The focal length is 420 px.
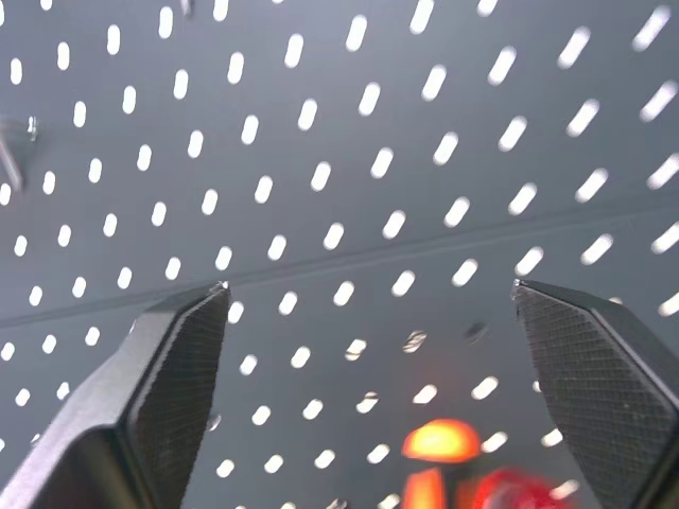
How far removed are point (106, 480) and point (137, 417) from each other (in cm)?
1.0

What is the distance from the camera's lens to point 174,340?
7.0 cm

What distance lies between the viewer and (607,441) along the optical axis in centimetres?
6.8

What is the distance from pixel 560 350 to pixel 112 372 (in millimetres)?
82

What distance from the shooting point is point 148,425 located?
61mm

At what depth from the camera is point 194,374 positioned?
0.077 meters

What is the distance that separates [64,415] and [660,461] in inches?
3.36

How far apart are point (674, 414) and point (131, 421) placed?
0.247 ft

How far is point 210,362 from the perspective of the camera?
87 mm

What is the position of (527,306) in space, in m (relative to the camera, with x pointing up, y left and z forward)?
(-0.012, -0.044, 0.098)

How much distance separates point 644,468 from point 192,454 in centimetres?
7.4

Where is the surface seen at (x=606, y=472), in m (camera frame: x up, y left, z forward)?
(-0.036, -0.045, 0.069)

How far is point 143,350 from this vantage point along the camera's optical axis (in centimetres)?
6.7

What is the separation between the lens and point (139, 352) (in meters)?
0.067

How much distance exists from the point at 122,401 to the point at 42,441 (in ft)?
0.036

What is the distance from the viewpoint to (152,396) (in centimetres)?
6.3

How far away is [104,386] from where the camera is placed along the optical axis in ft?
0.202

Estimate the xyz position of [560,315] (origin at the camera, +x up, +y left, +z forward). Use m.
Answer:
(-0.012, -0.044, 0.083)
